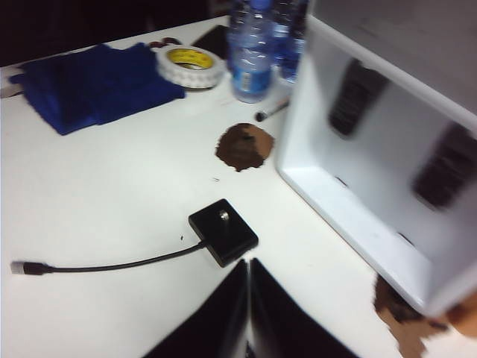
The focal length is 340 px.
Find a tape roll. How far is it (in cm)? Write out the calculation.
Pixel: (189, 66)
Endpoints: (159, 62), (224, 71)
Size in pixels = √((224 - 159)² + (71 - 62)²) = 66 px
Actual size ≈ 11.3 cm
Distance from the camera = focal length × actual size / size in pixels = 340 × 11.3 / 66 = 58.2 cm
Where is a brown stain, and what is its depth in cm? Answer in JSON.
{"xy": [246, 145], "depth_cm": 50.4}
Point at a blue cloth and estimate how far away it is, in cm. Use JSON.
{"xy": [100, 85], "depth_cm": 57.0}
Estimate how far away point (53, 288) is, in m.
0.348
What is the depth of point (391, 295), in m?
0.363
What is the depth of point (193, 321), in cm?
7.0
